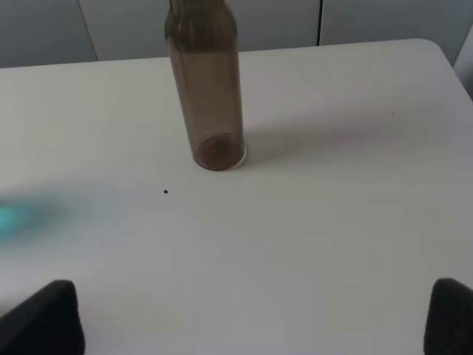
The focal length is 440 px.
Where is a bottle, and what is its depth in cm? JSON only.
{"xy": [205, 85], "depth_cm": 40.1}
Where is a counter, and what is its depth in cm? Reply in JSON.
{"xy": [332, 222], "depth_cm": 43.5}
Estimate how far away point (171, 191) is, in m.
0.48
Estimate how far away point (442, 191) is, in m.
0.45
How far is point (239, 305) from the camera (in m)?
0.39
